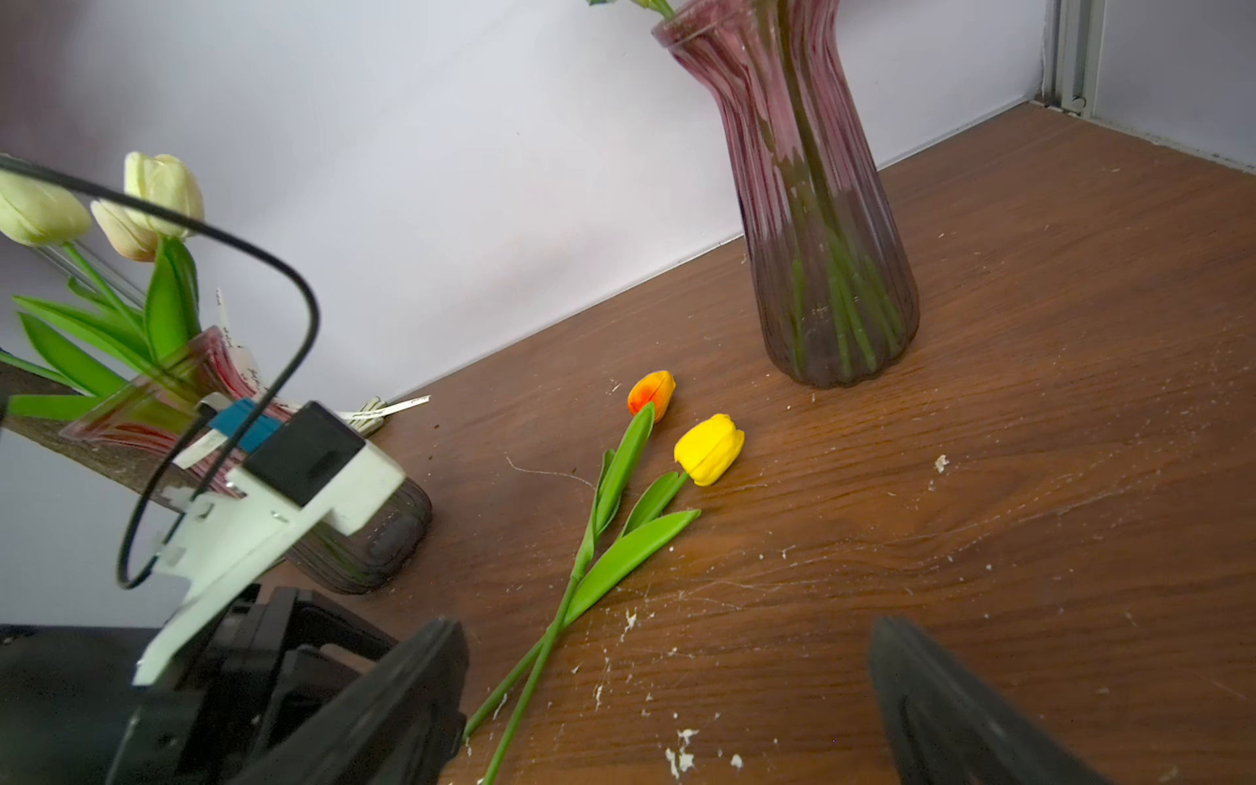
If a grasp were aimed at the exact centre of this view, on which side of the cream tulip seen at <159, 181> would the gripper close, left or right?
right
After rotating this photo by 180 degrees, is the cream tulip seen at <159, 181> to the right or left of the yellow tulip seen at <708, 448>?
right
